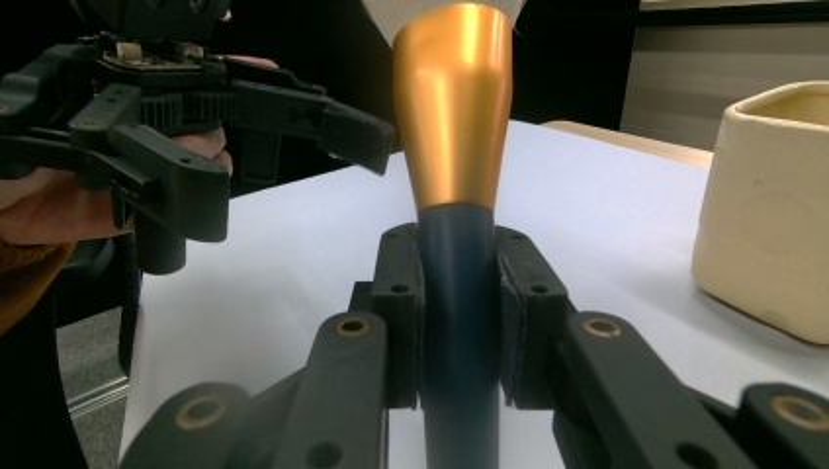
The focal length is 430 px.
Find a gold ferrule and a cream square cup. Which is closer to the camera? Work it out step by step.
Gold ferrule: pixel (452, 43), depth ≈ 8.1 cm
Cream square cup: pixel (761, 249), depth ≈ 21.0 cm
Comparison: 8.1 < 21.0
Closer to the camera: gold ferrule
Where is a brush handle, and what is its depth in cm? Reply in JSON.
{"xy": [456, 227], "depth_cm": 8.0}
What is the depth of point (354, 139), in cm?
20.3
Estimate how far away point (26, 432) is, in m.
0.36
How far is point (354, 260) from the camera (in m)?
0.34
